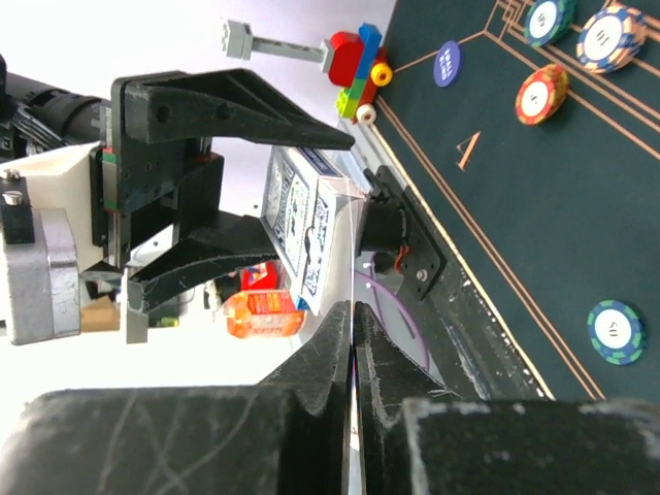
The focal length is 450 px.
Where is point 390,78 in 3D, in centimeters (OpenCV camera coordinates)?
(8.4, -23.2, 61.5)

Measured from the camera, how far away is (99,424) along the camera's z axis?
0.03 metres

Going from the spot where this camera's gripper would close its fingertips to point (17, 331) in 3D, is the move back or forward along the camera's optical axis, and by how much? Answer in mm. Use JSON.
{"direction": "forward", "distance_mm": 20}

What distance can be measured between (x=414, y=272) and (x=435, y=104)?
20.0cm

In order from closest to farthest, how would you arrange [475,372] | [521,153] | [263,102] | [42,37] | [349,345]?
1. [349,345]
2. [263,102]
3. [521,153]
4. [475,372]
5. [42,37]

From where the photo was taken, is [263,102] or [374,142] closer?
[263,102]

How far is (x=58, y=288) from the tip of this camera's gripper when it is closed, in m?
0.11

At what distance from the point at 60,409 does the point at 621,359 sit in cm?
34.8

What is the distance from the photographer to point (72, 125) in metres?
0.23

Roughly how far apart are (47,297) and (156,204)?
9.1 cm

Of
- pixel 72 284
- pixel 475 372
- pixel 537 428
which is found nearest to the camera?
pixel 537 428

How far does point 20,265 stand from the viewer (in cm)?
15.7

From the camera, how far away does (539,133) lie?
1.215ft

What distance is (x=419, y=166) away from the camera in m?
0.55

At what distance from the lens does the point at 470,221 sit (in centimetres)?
45.5

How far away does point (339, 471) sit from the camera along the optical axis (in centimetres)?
6.0

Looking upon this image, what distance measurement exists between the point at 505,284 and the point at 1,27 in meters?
0.67

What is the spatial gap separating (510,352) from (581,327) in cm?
8.1

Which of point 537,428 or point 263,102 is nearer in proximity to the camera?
point 537,428

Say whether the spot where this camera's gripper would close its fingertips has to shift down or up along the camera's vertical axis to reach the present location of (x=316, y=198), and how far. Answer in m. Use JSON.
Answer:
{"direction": "up", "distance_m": 0.051}

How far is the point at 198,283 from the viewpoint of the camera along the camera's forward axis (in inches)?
10.14

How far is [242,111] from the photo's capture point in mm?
221

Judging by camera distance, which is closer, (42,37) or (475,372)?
(475,372)

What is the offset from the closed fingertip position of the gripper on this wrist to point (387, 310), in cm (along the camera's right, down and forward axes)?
(7.2, 5.9, 46.6)

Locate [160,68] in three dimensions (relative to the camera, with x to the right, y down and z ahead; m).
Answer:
(-0.242, -0.256, 0.658)

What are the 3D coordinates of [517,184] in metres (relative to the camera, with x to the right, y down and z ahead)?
(0.169, -0.057, 0.394)

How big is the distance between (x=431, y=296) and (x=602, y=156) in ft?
0.82
